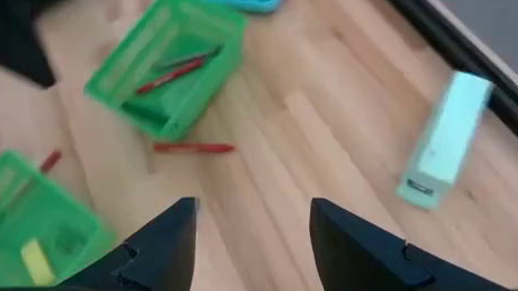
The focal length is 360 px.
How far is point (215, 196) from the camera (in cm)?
36.1
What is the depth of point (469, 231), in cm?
29.8
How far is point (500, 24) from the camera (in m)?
1.230
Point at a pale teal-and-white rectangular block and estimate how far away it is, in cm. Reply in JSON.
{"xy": [442, 142], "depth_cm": 27.9}
